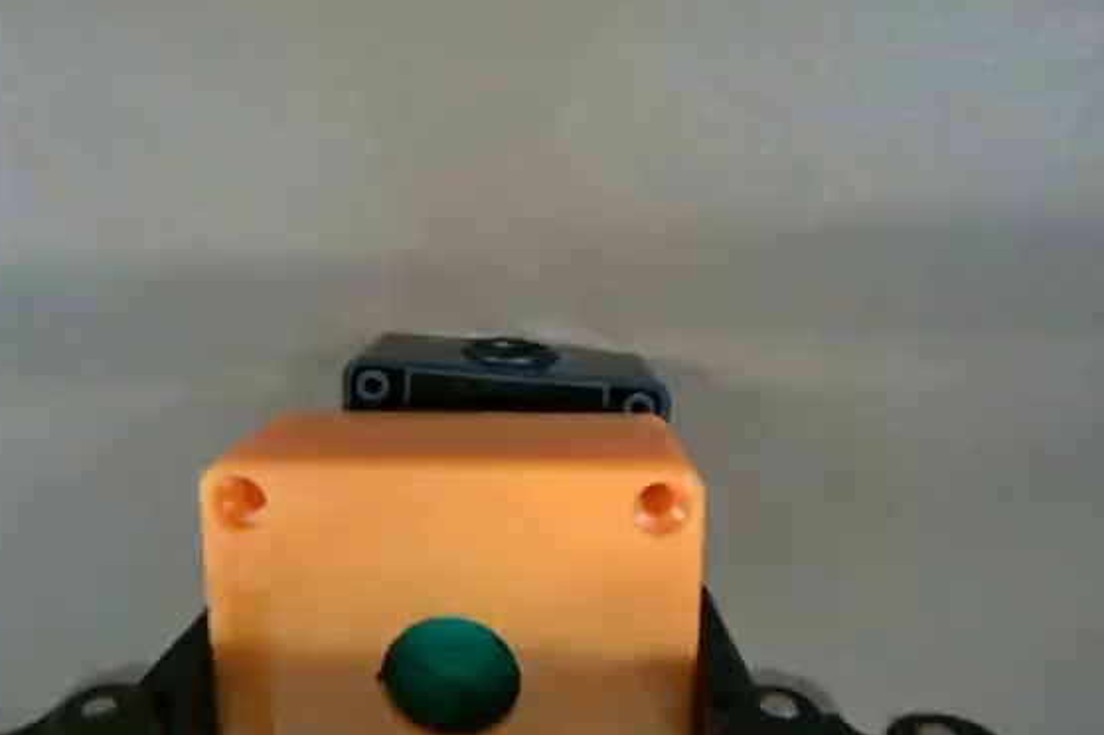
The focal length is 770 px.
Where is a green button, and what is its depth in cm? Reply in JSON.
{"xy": [449, 674], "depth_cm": 11.7}
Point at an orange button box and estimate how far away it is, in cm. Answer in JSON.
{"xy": [453, 550], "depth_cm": 11.4}
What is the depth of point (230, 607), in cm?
11.6
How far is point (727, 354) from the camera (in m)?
0.19
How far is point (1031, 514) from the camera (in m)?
0.20
